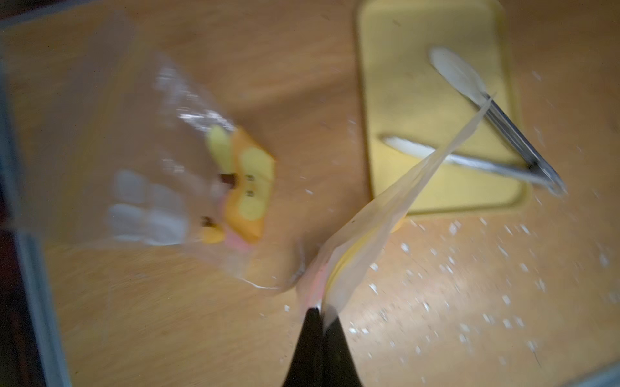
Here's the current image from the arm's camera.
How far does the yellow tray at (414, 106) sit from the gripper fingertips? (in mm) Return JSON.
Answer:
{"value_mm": 318}
